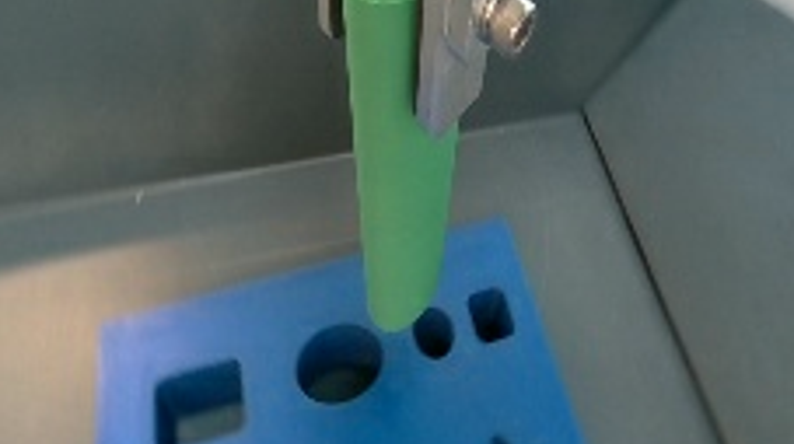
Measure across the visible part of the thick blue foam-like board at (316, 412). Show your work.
Real size ≈ 23.2 cm
Edge pixels: (99, 412), (568, 412)
Size in pixels = 568 - 99 = 469 px
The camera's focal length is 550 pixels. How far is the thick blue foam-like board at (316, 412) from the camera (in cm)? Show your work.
Depth = focal length · real size / size in pixels = 550 · 23.2 / 469 = 27.2 cm
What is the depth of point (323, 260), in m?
0.36
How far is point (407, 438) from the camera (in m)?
0.27
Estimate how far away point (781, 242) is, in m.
0.32
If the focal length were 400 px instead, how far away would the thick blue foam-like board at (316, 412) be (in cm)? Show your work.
Depth = focal length · real size / size in pixels = 400 · 23.2 / 469 = 19.8 cm
